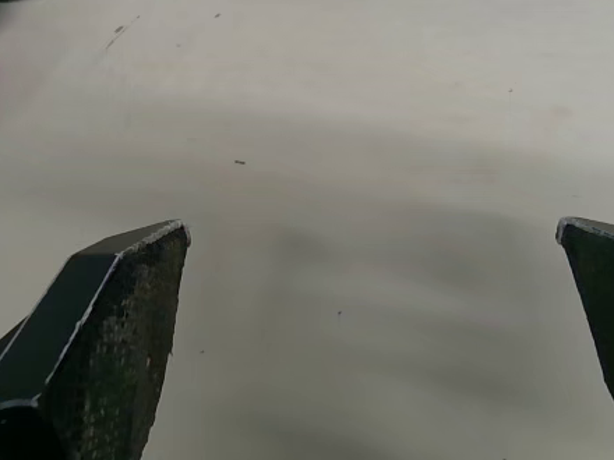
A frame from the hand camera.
distance camera the point at [300, 84]
(Unit: cm)
Answer:
About 18.6 centimeters from the camera.
Which is closer to where the photo was taken from, the point at [115, 338] or the point at [429, 88]?
Answer:
The point at [115, 338] is closer.
How far into the scene is the point at [9, 142], counting from the camera? (Unit: cm)
Answer:
Roughly 18.5 centimeters from the viewpoint.
the depth at the point at [397, 418]? (Unit: cm)
Answer:
Looks like 11.5 centimeters.
Measure the straight-line distance from the point at [321, 264] to the point at [300, 84]. (Unit: cm)
Answer:
They're about 7.4 centimeters apart.
